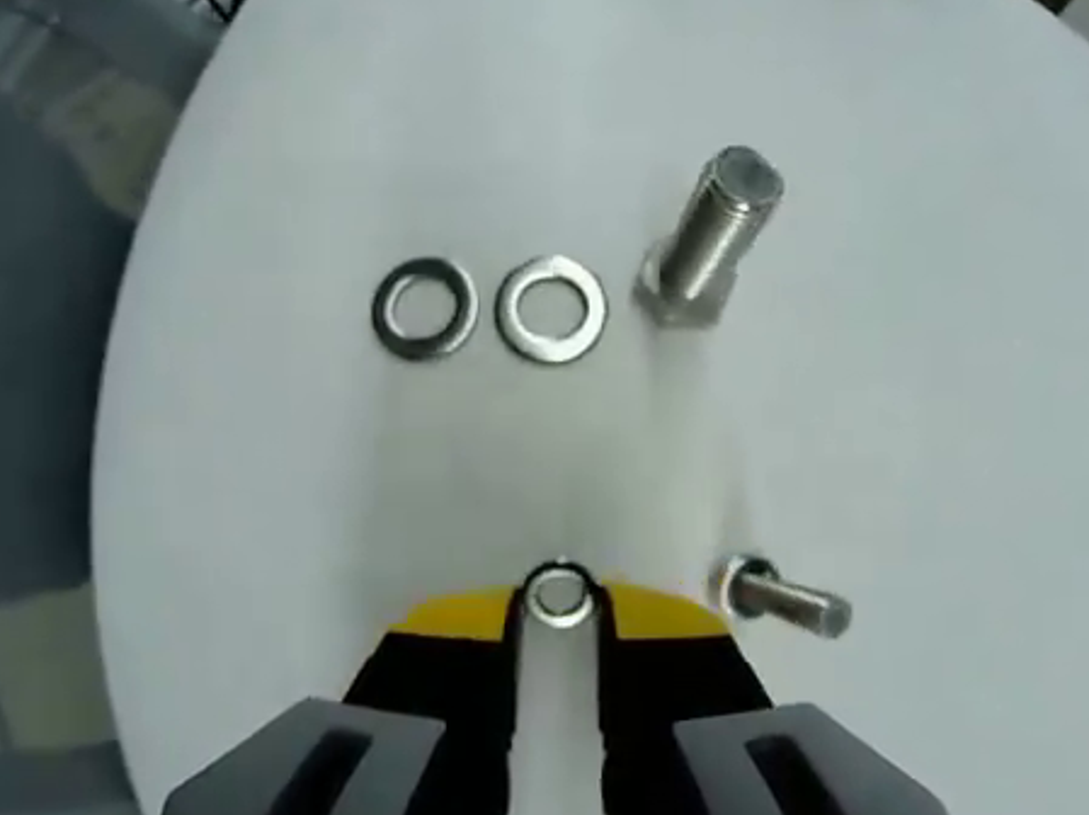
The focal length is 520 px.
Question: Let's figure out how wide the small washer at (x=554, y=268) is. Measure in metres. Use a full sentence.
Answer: The small washer at (x=554, y=268) measures 0.035 metres across.

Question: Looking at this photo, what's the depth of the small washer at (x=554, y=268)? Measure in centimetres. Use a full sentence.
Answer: In this image, the depth of the small washer at (x=554, y=268) is roughly 16.6 centimetres.

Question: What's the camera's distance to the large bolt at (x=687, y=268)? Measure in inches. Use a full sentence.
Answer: In this image, the depth of the large bolt at (x=687, y=268) is roughly 5.3 inches.

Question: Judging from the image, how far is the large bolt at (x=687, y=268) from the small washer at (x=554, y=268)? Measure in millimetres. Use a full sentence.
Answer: The real-world distance between the large bolt at (x=687, y=268) and the small washer at (x=554, y=268) is approximately 48 millimetres.

